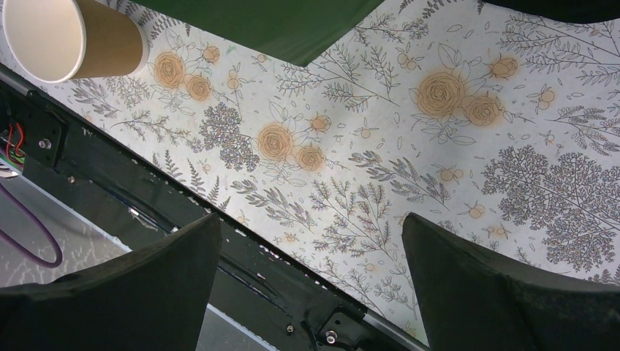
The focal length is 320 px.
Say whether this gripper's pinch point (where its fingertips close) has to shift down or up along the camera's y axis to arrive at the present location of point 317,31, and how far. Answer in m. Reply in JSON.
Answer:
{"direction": "up", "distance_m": 0.130}

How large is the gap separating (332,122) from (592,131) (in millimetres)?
230

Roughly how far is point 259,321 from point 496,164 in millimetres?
329

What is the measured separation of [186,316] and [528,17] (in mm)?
328

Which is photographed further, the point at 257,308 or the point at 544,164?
the point at 257,308

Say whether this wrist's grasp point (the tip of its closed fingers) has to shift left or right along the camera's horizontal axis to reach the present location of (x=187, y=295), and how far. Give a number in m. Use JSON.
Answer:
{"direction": "left", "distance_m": 0.043}

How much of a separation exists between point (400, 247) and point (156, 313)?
0.946ft

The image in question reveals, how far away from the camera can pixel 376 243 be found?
1.130 ft

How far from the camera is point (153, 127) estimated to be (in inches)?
14.84

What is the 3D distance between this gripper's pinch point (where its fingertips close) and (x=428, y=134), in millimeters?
201

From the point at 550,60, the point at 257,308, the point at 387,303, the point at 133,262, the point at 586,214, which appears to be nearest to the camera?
the point at 133,262

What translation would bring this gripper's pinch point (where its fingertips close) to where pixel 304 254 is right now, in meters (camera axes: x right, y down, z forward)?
(-0.009, 0.069, 0.220)

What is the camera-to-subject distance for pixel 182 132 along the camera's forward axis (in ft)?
1.21

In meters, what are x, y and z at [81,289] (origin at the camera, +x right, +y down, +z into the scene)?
(-0.046, 0.022, 0.062)

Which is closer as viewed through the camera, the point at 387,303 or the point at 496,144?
the point at 496,144

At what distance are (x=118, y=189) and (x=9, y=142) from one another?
0.17 meters

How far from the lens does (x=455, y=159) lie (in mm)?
304

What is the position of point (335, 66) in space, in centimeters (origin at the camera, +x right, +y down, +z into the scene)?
(2.3, -11.1, 31.0)

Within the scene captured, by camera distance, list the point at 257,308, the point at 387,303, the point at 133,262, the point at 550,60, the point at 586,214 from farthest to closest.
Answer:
the point at 257,308
the point at 387,303
the point at 586,214
the point at 550,60
the point at 133,262

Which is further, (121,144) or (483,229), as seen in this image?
(121,144)

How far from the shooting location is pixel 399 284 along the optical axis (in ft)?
1.15

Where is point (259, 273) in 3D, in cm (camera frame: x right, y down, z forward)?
(-6.7, 11.6, 39.0)

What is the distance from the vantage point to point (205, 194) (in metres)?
0.38

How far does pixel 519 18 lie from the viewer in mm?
264

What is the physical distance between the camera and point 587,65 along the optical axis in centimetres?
26.1

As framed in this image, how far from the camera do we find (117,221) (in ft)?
1.39

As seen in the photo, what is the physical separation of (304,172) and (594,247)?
0.942ft
